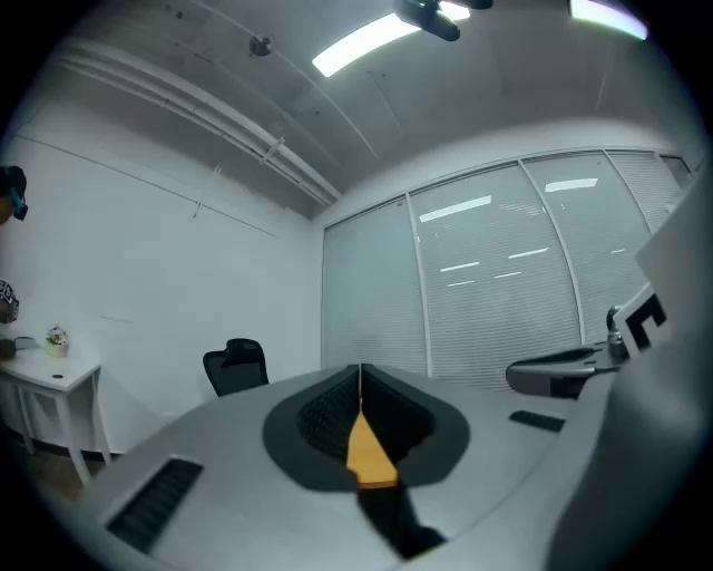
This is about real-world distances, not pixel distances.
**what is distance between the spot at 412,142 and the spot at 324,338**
7.9 ft

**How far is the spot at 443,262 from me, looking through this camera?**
3.7 ft

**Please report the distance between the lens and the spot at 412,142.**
5.1 ft

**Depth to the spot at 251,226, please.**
4.8 ft

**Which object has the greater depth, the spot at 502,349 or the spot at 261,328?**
the spot at 261,328

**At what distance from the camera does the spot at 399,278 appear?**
4.4 ft

